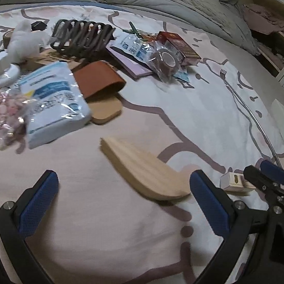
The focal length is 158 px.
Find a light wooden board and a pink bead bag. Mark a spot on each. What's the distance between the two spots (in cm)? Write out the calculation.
Light wooden board: at (142, 171), depth ≈ 12.4 cm
Pink bead bag: at (3, 114), depth ≈ 12.5 cm
Offset in the image plane ≈ 14.3 cm
Depth offset = 12.5 - 12.4 = 0.1 cm
Total distance = √(offset in the image plane² + depth offset²) = √(14.3² + 0.1²) = 14.3 cm
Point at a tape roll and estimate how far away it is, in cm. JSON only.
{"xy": [166, 60], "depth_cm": 22.6}
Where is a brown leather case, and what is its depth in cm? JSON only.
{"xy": [98, 79], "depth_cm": 16.5}
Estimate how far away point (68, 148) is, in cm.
13.6
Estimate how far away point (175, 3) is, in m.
0.618
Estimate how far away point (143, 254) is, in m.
0.095
